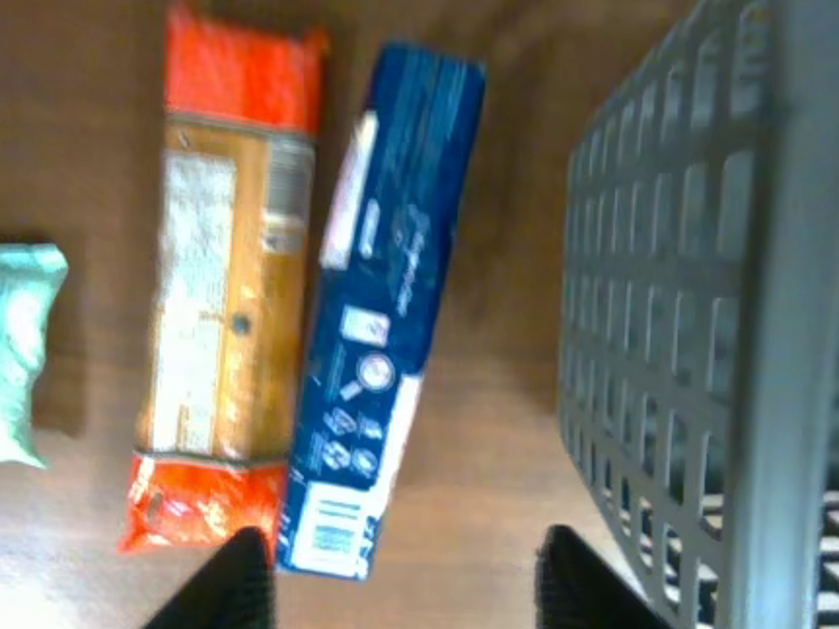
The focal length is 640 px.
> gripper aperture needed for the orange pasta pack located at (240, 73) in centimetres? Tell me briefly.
About 7.7 cm across.
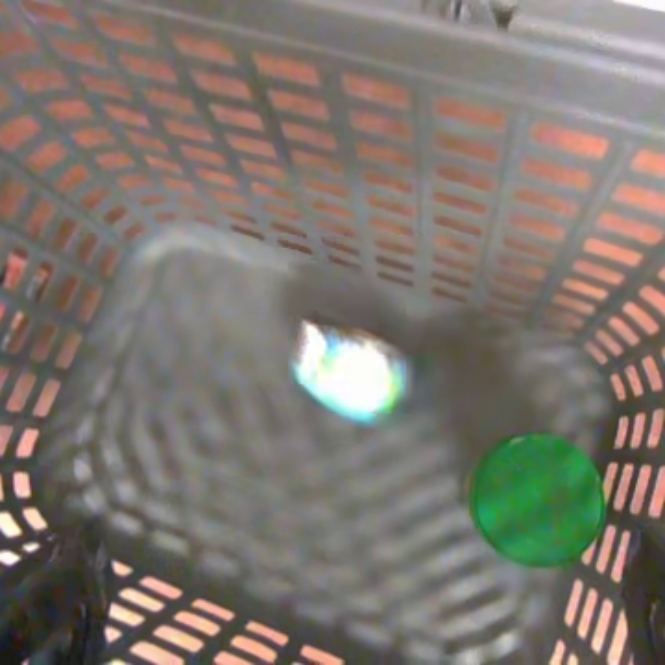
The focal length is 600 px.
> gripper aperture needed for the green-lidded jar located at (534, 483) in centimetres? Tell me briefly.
About 6.9 cm across.
